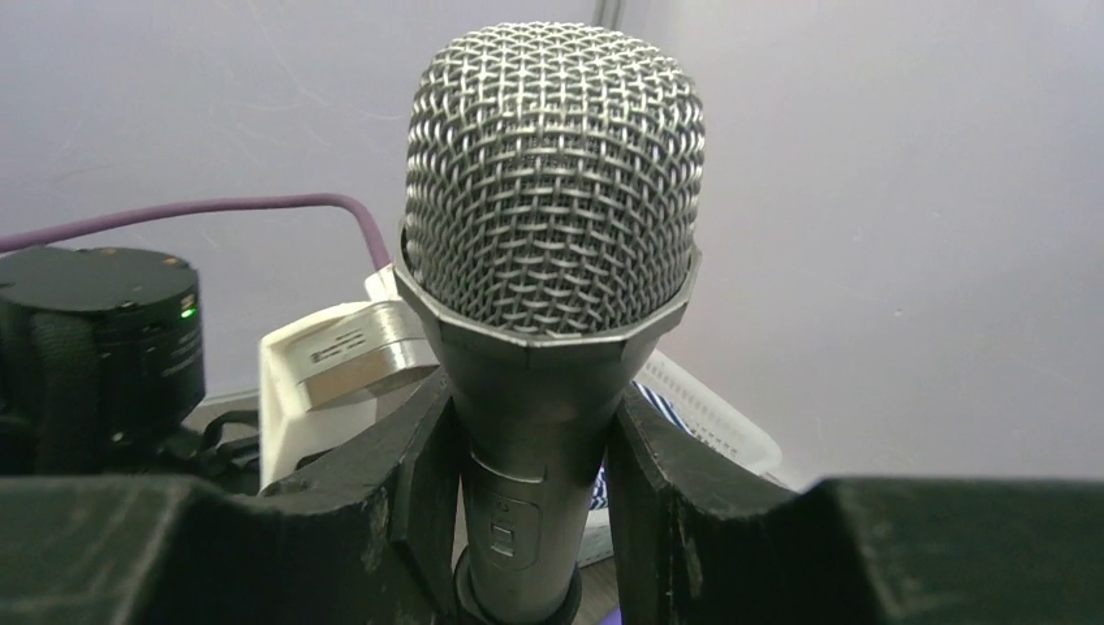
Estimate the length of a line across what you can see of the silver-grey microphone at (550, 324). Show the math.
Physical size ≈ 4.1 cm
Edges: (418, 311), (661, 335)
Apparent size = sqrt((661 - 418)^2 + (335 - 311)^2) = 244 px
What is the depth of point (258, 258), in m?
0.65
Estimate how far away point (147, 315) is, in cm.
18.3
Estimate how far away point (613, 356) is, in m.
0.09
